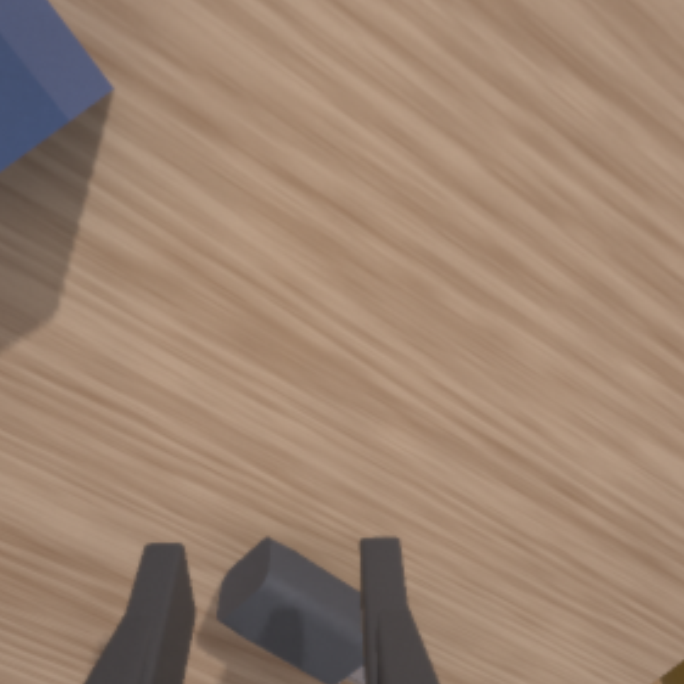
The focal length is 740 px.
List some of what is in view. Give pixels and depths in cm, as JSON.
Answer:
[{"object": "plug", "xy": [295, 612], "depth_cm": 13.8}]

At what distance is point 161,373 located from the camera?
12.7 cm

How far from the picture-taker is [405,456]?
0.452 ft

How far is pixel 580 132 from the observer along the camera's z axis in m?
0.110

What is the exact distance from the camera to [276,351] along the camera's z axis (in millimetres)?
126

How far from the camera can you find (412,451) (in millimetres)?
137
